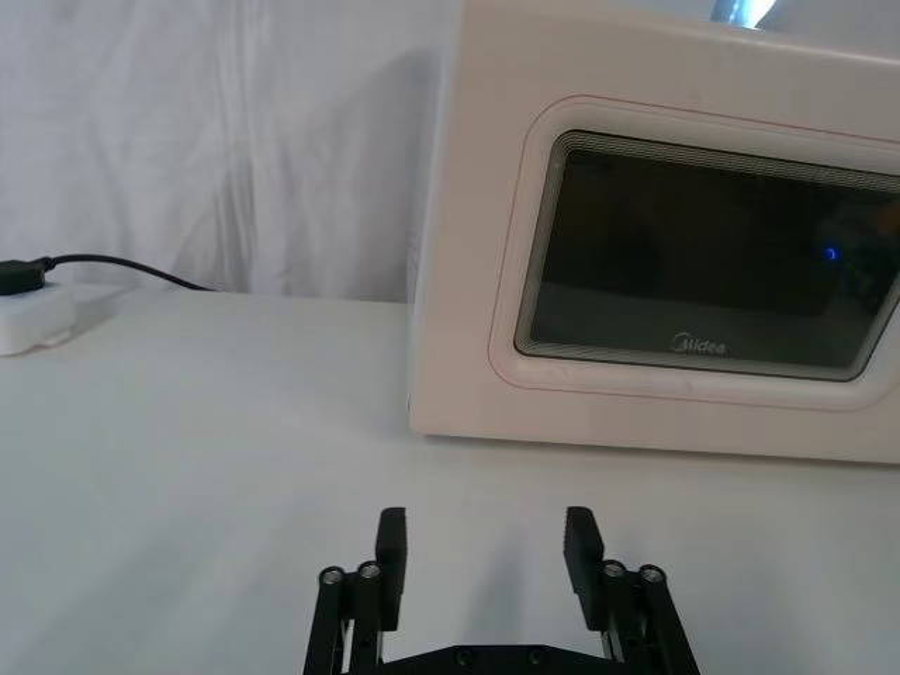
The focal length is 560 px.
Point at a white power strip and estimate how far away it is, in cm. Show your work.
Location: (38, 317)
Edge pixels: (28, 292), (41, 344)
Span in the image = sqrt((41 - 28)^2 + (344 - 292)^2) = 54 px
Physical span: about 4.0 cm
Depth = focal length * physical span / span in the image = 560 * 4.0 / 54 = 41.5 cm
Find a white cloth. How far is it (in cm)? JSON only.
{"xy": [229, 144], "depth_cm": 53.5}
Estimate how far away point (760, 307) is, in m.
0.324
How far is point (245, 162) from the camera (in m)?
0.544
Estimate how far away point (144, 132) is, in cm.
52.0
